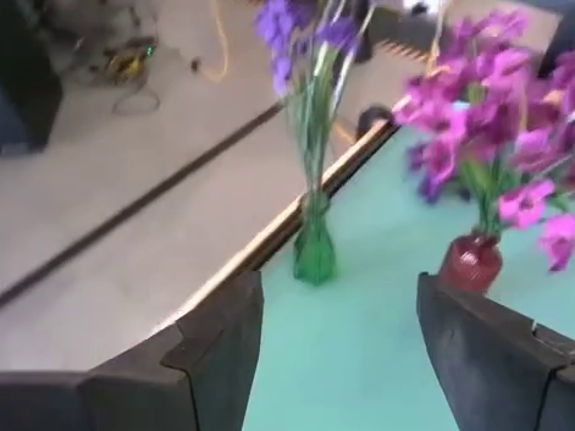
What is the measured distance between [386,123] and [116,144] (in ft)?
5.767

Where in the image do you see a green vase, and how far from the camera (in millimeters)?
[314, 247], 479 millimeters

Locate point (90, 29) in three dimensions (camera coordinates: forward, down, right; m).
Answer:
(2.836, -1.299, -1.373)

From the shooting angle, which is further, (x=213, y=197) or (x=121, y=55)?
(x=121, y=55)

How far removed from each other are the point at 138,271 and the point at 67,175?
2.462 ft

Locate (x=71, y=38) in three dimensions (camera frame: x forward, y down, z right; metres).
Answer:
(2.822, -1.231, -1.500)

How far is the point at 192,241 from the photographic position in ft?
5.354

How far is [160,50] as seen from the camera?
272.0cm

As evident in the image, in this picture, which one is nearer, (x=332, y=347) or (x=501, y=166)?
(x=501, y=166)

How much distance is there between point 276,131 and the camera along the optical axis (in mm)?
2079

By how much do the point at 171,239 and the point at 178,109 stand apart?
947 mm

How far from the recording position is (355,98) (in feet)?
7.343

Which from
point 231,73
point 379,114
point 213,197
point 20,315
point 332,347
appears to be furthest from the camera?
point 231,73

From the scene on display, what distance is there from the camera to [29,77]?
2.096m

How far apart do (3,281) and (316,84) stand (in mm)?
1694

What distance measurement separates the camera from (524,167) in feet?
0.814

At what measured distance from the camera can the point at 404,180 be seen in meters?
0.629

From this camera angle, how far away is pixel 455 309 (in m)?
0.082
